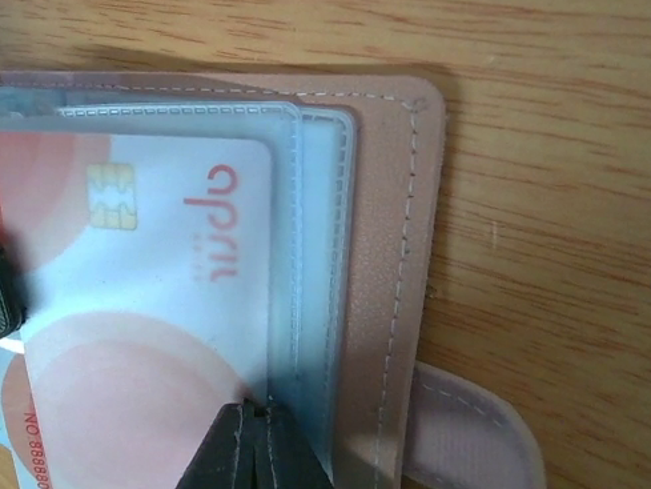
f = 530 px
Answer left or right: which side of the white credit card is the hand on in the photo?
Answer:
Right
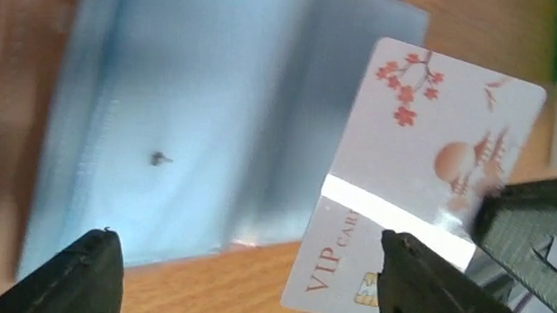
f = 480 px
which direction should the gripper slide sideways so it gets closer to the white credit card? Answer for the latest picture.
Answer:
Right
